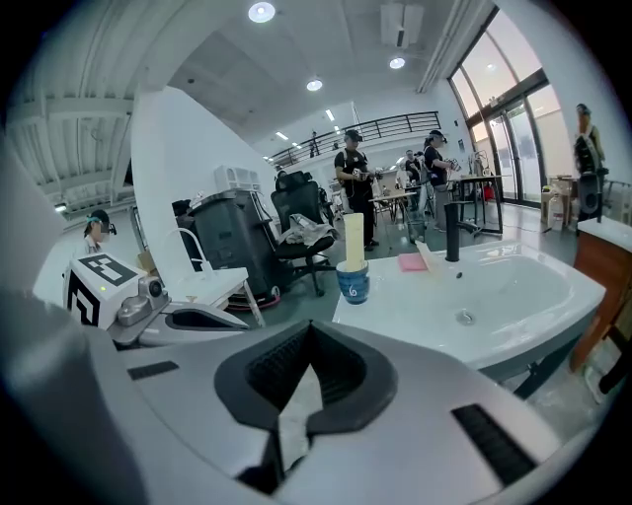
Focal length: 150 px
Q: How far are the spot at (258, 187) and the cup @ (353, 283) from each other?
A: approx 329.6 cm
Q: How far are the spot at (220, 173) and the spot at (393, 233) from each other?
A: approx 310.0 cm
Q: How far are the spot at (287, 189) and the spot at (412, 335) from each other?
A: approx 158.5 cm
